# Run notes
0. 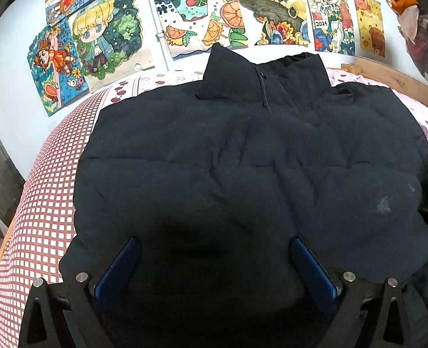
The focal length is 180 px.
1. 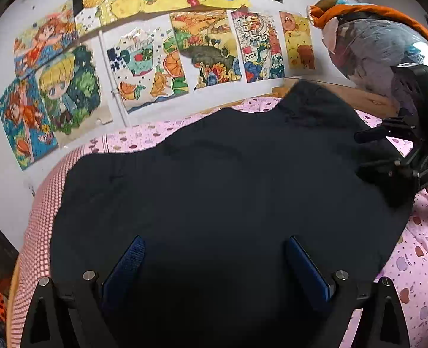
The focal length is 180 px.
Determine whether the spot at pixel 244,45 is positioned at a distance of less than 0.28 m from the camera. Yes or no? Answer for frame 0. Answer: no
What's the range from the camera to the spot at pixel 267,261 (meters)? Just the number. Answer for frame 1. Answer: 0.100
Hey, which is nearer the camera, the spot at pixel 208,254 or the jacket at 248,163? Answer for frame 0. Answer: spot at pixel 208,254
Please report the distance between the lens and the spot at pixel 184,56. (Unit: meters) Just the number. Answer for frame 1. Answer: 0.598
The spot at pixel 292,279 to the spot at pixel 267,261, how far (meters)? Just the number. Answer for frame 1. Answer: 0.019
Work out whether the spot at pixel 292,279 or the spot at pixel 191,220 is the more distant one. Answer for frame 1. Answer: spot at pixel 191,220
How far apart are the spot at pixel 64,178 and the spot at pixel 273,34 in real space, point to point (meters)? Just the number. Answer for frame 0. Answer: 0.692
